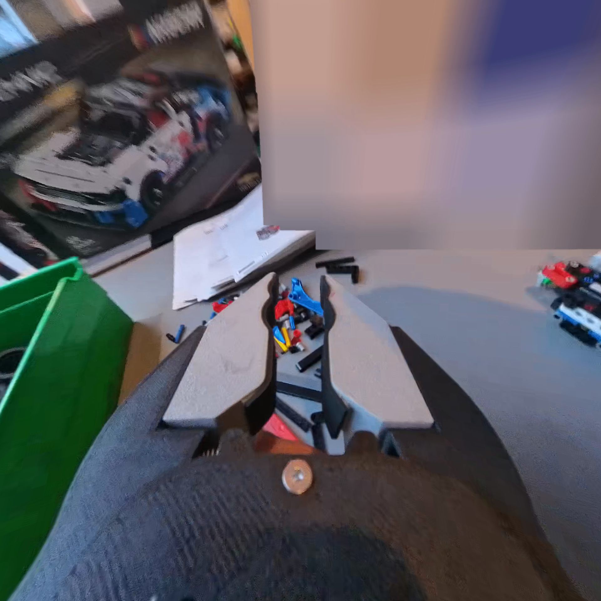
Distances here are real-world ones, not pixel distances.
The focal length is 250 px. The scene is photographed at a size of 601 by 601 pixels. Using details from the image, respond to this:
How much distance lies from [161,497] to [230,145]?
0.507 meters

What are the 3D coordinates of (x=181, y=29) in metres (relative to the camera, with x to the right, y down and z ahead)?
(-0.157, -0.355, 0.331)

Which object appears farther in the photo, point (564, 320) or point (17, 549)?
point (564, 320)

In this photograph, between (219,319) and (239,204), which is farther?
(239,204)

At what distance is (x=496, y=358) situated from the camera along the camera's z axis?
206 millimetres

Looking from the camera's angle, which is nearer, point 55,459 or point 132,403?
point 132,403

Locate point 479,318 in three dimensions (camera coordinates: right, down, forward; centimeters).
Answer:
(16.3, 1.7, 22.9)

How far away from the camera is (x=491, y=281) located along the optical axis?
249 mm

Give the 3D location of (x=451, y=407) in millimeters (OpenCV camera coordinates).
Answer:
(40, 28, 67)

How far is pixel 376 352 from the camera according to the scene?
0.083 metres

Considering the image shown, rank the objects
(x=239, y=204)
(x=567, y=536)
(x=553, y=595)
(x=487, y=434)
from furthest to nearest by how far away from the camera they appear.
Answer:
(x=239, y=204) → (x=567, y=536) → (x=487, y=434) → (x=553, y=595)

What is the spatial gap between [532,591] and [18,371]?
27.3cm

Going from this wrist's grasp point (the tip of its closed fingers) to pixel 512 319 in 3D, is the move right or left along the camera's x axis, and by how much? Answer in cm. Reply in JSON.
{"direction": "right", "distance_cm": 18.7}

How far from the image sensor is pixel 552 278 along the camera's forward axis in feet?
0.698

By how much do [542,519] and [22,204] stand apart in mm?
686

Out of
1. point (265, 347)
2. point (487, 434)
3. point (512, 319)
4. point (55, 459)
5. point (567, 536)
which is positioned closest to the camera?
point (487, 434)

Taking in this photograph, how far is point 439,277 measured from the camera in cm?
26.7

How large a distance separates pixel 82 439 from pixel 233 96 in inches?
18.89

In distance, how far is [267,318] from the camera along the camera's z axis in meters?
0.101

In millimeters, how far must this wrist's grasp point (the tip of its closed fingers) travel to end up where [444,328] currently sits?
160

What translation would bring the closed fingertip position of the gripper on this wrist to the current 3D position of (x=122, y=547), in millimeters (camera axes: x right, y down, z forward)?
(-29, 55, -111)

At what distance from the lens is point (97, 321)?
27.3 cm

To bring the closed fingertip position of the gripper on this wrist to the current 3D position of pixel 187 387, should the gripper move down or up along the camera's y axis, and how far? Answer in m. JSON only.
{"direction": "down", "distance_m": 0.040}

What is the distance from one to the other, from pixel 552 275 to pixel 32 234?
2.295 ft

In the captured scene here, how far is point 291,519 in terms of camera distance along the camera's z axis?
44 millimetres

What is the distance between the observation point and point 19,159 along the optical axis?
1.183 feet
